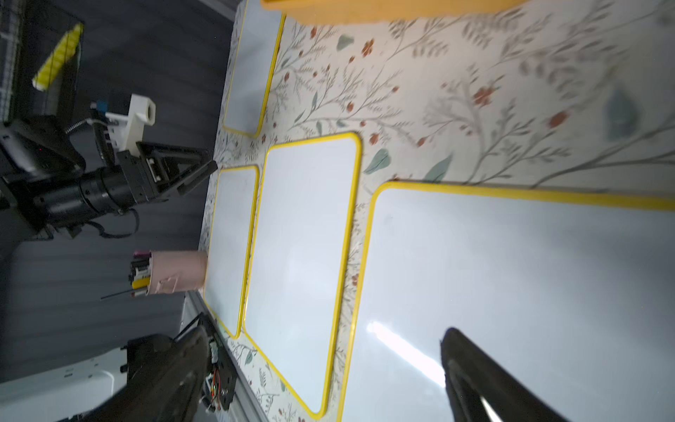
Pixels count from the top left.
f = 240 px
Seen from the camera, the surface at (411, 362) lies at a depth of 19.1 cm.
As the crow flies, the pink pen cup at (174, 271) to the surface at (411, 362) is 54.5 cm.
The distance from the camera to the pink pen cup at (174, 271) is 54.1 cm.
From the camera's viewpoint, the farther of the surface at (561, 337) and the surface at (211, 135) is the surface at (211, 135).
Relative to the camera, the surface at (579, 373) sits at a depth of 12.6 cm.
